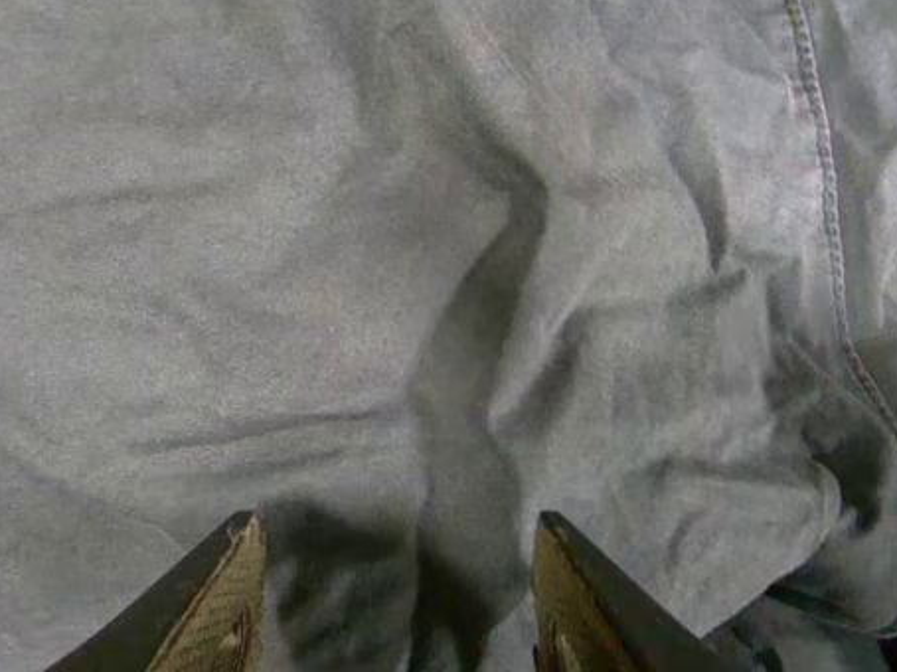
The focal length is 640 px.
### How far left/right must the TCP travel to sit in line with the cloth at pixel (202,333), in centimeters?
The lateral shift required before the jaws line up with the cloth at pixel (202,333) is 4.0 centimeters left.

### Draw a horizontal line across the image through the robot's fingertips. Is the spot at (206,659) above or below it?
The spot at (206,659) appears below the robot's fingertips in the image.

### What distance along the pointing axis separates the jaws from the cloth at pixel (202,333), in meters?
The cloth at pixel (202,333) lies ahead of the gripper tips, along the gripper axis, by 0.044 meters.

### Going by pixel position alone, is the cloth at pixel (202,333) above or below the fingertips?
The cloth at pixel (202,333) appears above the fingertips in the 2D image.

